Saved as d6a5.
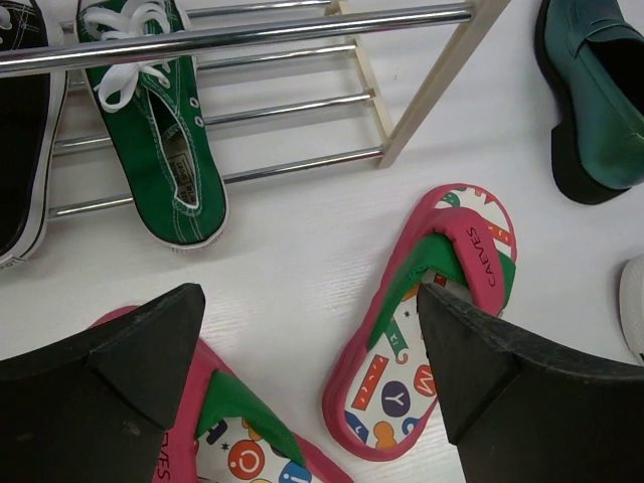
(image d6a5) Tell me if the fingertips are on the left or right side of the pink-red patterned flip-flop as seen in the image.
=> Left
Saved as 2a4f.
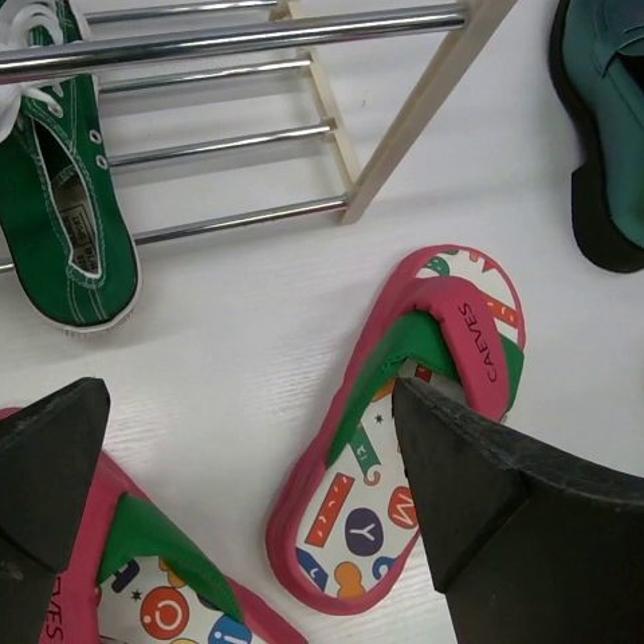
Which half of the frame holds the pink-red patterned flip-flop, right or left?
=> Right
